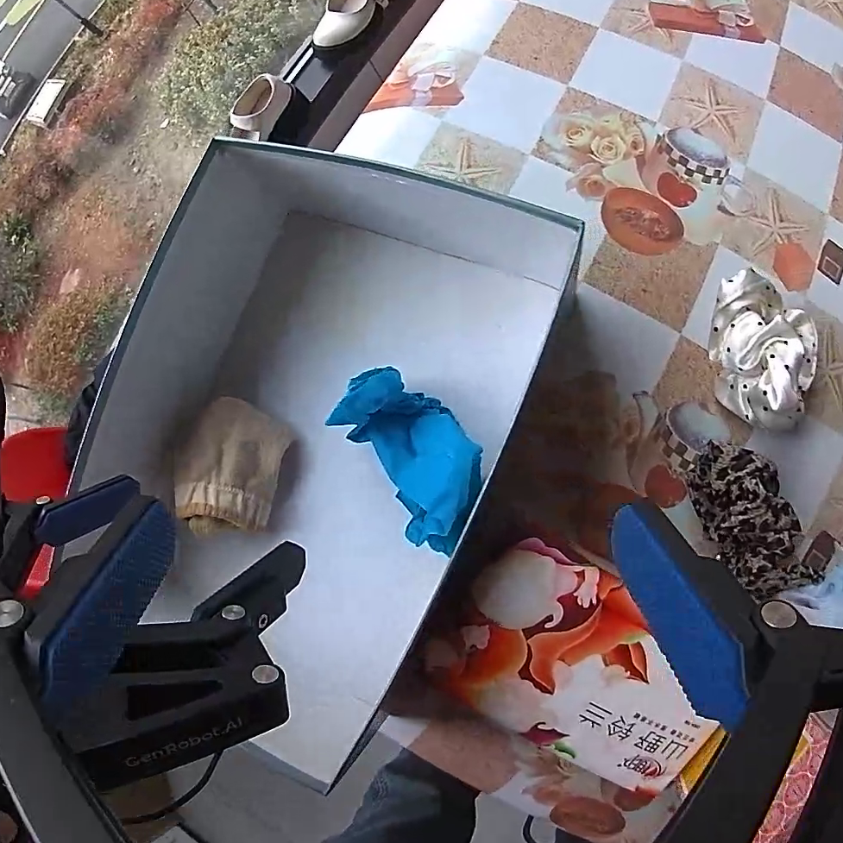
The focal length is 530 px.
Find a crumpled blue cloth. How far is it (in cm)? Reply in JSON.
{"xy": [411, 457], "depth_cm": 26.8}
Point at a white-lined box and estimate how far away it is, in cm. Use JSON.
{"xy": [458, 333], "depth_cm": 30.9}
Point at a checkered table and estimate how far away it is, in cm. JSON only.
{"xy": [731, 43], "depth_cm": 28.5}
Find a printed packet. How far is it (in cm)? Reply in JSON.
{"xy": [584, 672], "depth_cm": 19.5}
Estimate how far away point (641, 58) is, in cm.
30.6
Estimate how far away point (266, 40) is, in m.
1.254
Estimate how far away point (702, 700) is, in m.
0.063
